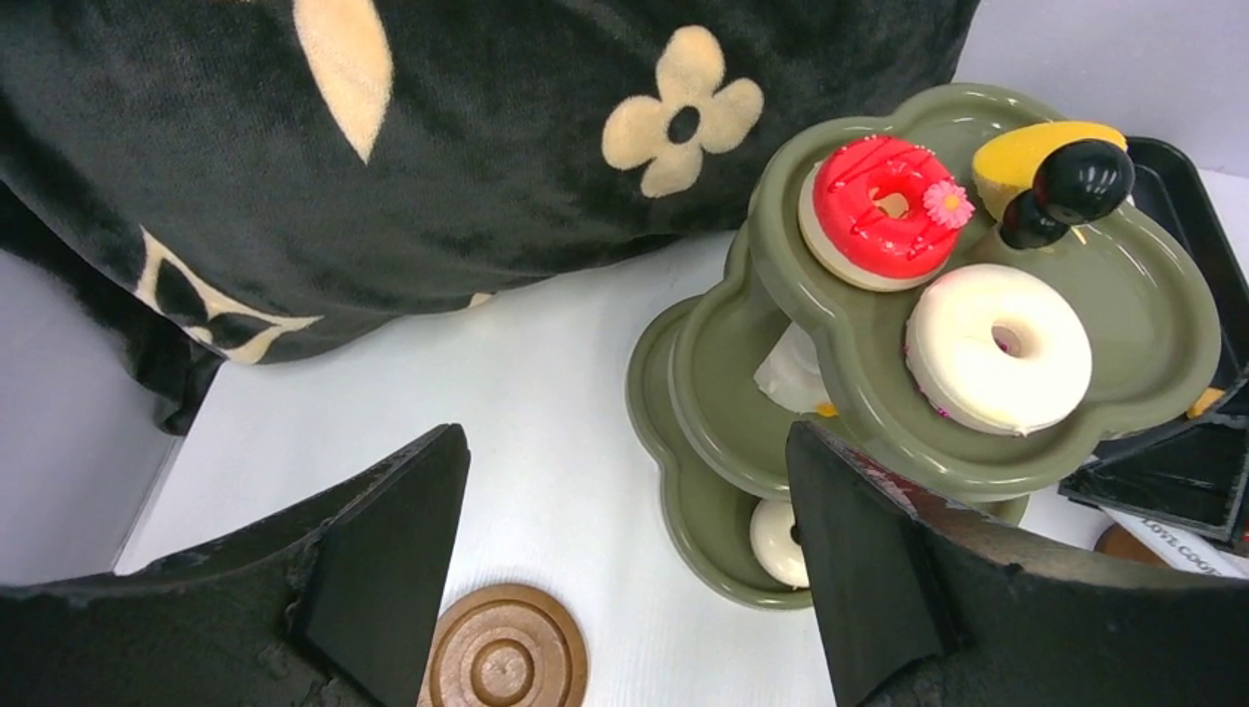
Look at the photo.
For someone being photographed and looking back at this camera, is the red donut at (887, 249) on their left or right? left
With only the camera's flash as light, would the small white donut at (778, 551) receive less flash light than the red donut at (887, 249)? yes
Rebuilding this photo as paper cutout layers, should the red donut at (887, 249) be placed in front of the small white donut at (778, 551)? yes
